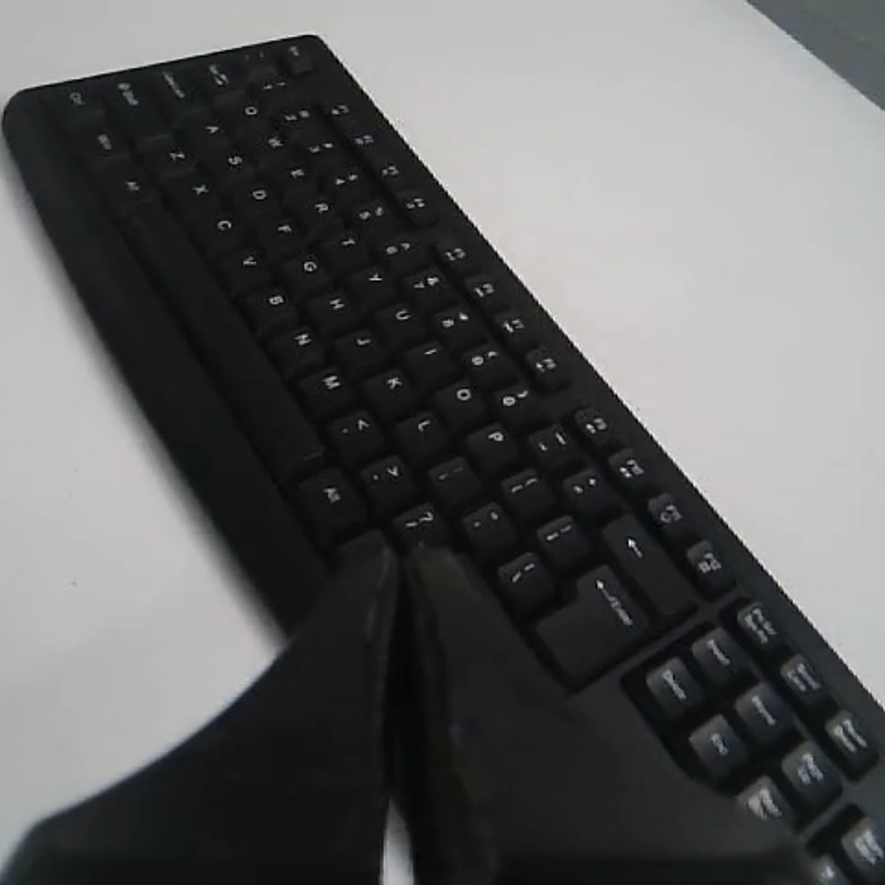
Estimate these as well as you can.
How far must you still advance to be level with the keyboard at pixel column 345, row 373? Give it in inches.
7.6

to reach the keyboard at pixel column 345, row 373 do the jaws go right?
No.

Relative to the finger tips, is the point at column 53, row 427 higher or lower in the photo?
Higher.

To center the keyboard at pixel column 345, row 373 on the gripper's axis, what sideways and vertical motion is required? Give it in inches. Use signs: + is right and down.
(-0.5, 1.0)

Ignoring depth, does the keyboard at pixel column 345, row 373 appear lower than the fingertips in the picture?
No.

